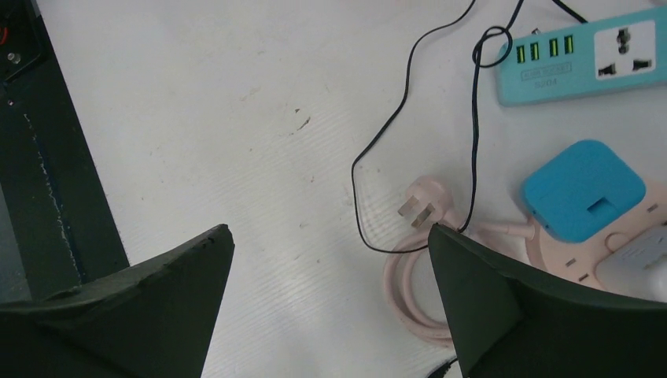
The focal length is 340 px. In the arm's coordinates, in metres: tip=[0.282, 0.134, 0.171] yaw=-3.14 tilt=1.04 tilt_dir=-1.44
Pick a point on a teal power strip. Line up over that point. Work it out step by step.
Teal power strip: pixel (594, 58)
Going straight down, the gripper lands at: (371, 237)
Gap right in the image ≈ 0.168 m
Gap up in the image ≈ 0.125 m
Image right, in the arm's axes = (cos(yaw), sin(yaw)) = (cos(-3.14), sin(-3.14)) = (-1.000, -0.002)
Image up, in the arm's axes = (-sin(yaw), cos(yaw)) = (0.002, -1.000)
Move = gap right * image right + gap up * image up = 0.168 * (-1.000, -0.002) + 0.125 * (0.002, -1.000) = (-0.168, -0.125) m
New position = tip + move = (0.282, 0.134) + (-0.168, -0.125) = (0.114, 0.009) m
Length of the move = sqrt((-0.168)^2 + (-0.125)^2) = 0.209 m
Lined up already (within 0.02 m)? 0.209 >= 0.02, so no
